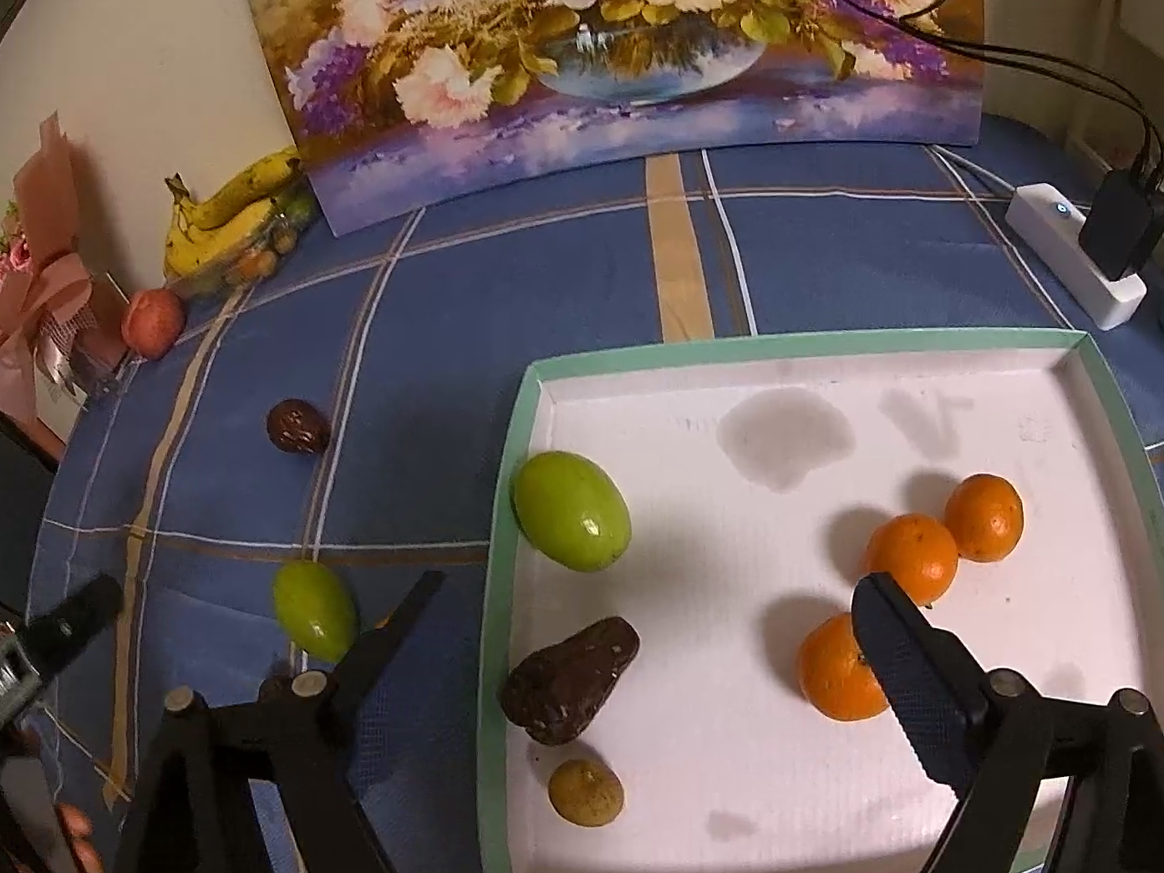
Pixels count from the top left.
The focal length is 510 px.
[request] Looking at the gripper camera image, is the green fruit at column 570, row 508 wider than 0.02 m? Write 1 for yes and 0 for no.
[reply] 1
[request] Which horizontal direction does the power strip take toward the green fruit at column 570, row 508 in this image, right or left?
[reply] Left
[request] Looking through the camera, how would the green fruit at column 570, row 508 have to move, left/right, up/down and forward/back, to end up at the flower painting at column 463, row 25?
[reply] Left by 0.108 m, then up by 0.321 m, then forward by 0.084 m
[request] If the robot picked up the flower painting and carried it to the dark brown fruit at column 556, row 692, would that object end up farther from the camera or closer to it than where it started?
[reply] Closer
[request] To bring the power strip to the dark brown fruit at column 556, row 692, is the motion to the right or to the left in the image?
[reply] Left
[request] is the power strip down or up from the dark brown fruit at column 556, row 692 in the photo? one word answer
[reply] Up
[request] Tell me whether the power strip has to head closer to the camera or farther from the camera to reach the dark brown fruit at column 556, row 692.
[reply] Closer
